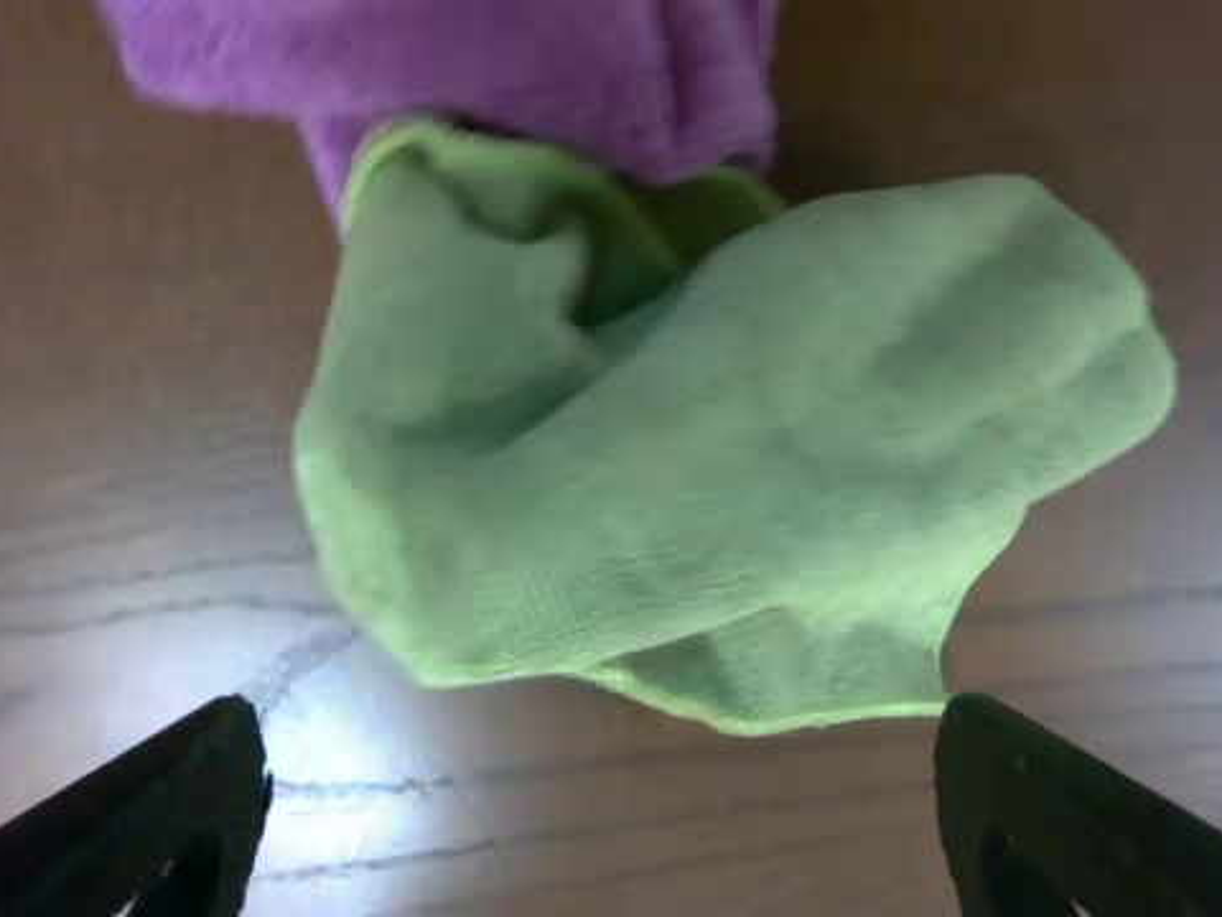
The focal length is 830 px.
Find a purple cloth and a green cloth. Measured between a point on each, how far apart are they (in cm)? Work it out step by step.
Purple cloth: at (469, 62), depth ≈ 15.5 cm
Green cloth: at (724, 485), depth ≈ 14.2 cm
Difference across the image ≈ 9.1 cm
Depth difference = 15.5 - 14.2 = 1.3 cm
Distance = √(difference across the image² + depth difference²) = √(9.1² + 1.3²) = 9.2 cm
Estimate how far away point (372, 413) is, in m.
0.139
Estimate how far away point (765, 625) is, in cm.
17.3
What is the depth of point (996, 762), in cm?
8.1
